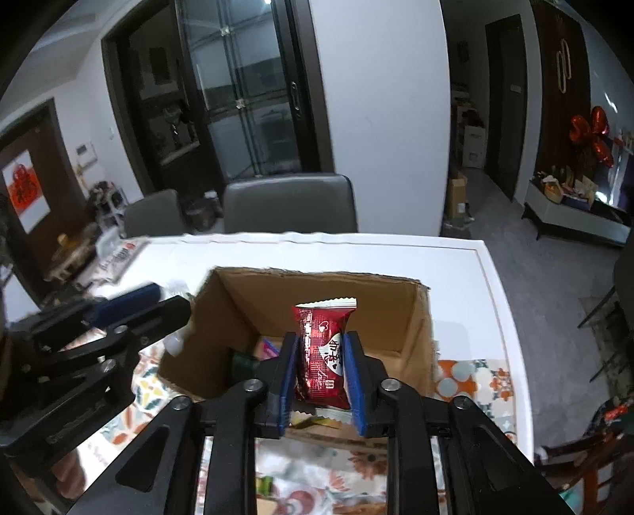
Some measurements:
Between the point at <198, 395> and the red snack packet @ <323, 357>, the one more in the foreground is the red snack packet @ <323, 357>.
Of the box @ <317, 293> and the point at <300, 316>, the one sitting further away is the box @ <317, 293>.
The 3D distance between the point at <405, 337> and the box @ <317, 293> comes to 12.0 centimetres.
The depth gap between the point at <405, 337> and the farther point at <145, 150> is 111.4 centimetres.
Between the point at <228, 334> and the point at <436, 97>, the one that comes first in depth is the point at <228, 334>.
Looking through the camera, the point at <496, 386> is about 24.4 centimetres away.
